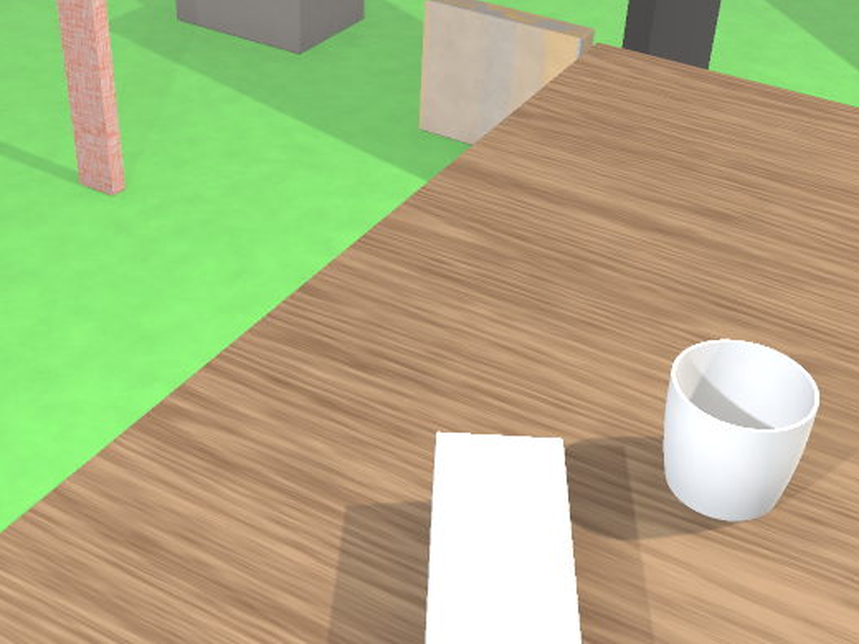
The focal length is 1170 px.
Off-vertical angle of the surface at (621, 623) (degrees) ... 90
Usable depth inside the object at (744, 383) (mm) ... 57
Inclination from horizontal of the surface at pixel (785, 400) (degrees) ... 87
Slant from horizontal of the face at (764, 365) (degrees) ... 89
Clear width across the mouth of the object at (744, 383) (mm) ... 69
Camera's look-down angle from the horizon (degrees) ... 36
